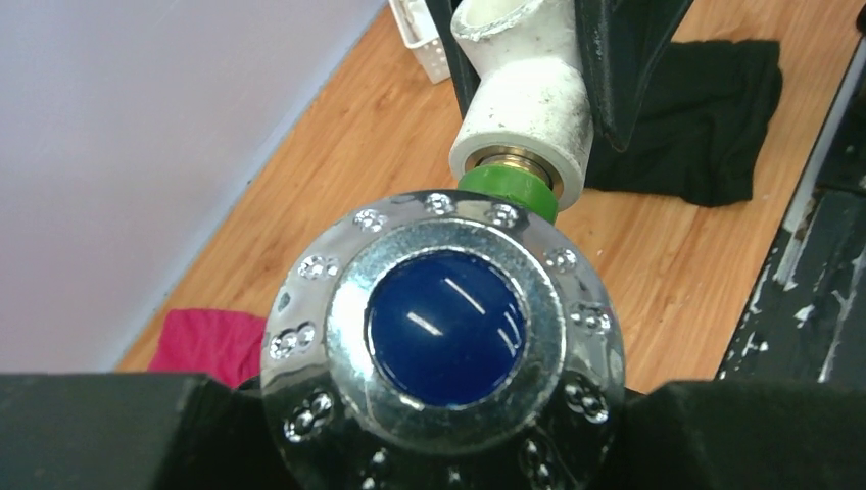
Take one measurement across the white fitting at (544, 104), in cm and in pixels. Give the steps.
Physical size ≈ 3.1 cm
Opposite edges: (471, 103), (588, 105)
Apparent size = √((588 − 471)² + (105 − 103)²) = 117 px
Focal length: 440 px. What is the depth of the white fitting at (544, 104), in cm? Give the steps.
Depth = focal length × physical size / apparent size = 440 × 3.1 / 117 = 11.7 cm
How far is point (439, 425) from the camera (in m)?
0.059
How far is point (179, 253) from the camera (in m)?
0.717
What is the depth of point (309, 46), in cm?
77.6
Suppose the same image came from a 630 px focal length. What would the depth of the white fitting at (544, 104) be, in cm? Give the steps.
Depth = focal length × physical size / apparent size = 630 × 3.1 / 117 = 16.7 cm
